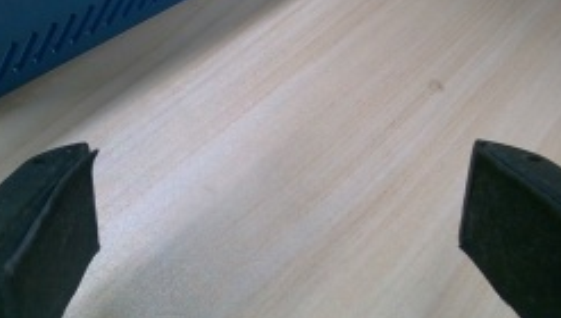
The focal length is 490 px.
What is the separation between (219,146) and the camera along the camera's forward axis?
15.5 centimetres

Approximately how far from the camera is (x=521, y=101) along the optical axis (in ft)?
0.671

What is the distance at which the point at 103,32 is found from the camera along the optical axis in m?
0.157

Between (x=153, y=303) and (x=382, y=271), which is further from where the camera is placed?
(x=382, y=271)

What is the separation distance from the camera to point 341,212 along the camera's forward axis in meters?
0.157

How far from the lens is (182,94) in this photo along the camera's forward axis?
160mm

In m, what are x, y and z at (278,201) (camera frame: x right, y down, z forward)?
(-0.001, 0.013, 0.152)

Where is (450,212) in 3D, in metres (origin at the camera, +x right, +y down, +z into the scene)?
(0.055, 0.017, 0.169)

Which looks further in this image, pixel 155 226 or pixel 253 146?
pixel 253 146

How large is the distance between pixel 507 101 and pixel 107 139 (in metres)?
0.154

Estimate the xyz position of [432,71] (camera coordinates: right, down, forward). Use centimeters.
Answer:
(5.9, -3.5, 19.9)

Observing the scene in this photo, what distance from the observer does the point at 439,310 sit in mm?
151

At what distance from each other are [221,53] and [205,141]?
0.037 meters

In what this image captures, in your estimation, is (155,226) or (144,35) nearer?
(155,226)

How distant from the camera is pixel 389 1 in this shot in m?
0.212

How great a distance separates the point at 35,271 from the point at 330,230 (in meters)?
0.099

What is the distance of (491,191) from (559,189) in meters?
0.013

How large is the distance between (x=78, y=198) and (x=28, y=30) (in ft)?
0.237

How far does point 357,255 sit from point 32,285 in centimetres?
10.3

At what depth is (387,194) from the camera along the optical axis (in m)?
0.165

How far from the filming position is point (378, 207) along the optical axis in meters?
0.162
